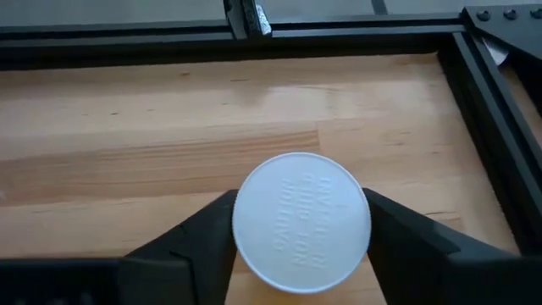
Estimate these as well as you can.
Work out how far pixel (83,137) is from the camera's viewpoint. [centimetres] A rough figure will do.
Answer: 17 cm.
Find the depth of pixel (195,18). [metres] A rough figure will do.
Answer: 0.22 m.
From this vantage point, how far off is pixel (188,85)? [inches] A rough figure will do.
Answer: 8 in.
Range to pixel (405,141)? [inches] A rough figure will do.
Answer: 7 in.
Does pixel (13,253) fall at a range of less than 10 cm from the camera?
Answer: No.
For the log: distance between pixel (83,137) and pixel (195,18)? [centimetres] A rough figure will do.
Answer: 12 cm.
